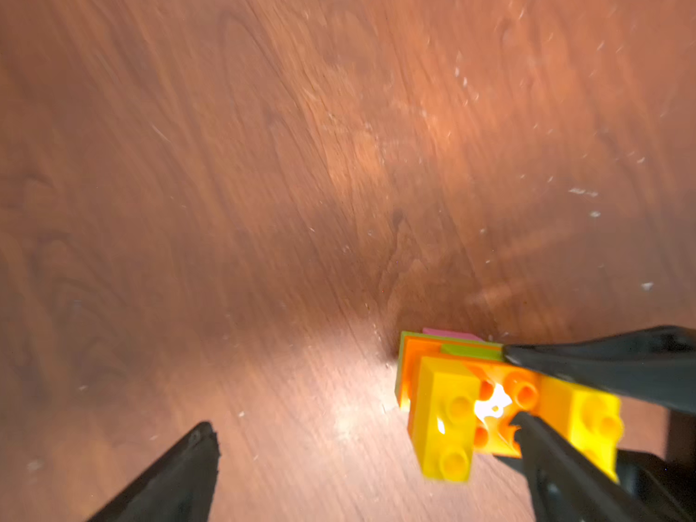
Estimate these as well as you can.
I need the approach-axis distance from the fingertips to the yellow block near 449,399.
Roughly 1.5 cm.

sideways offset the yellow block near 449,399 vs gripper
Right 2.8 cm.

